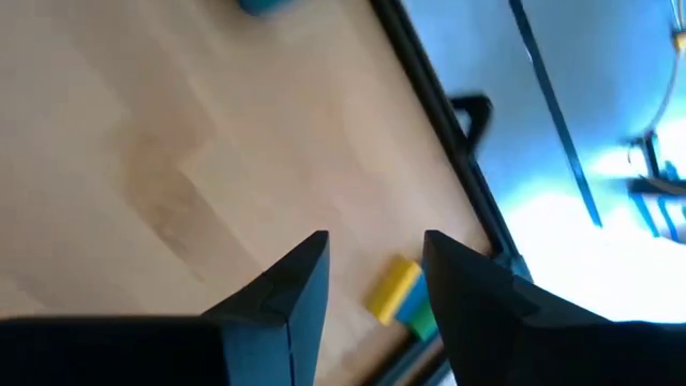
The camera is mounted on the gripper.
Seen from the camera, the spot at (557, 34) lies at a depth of 1.72 m.
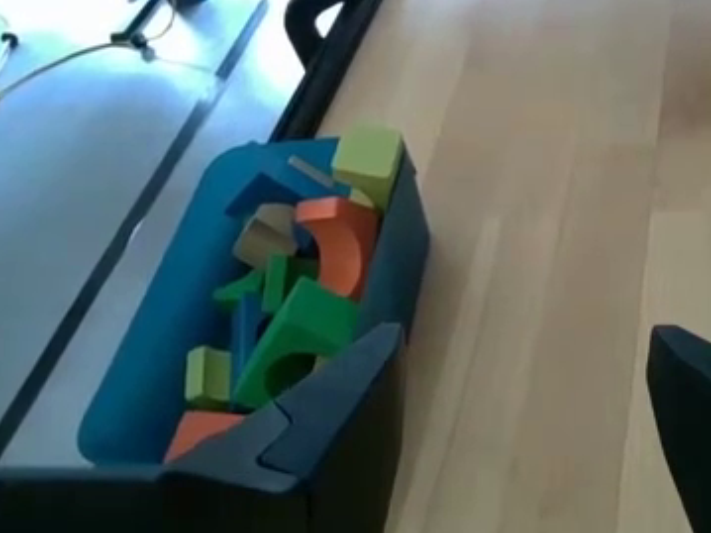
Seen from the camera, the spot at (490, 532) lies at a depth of 0.28 m.
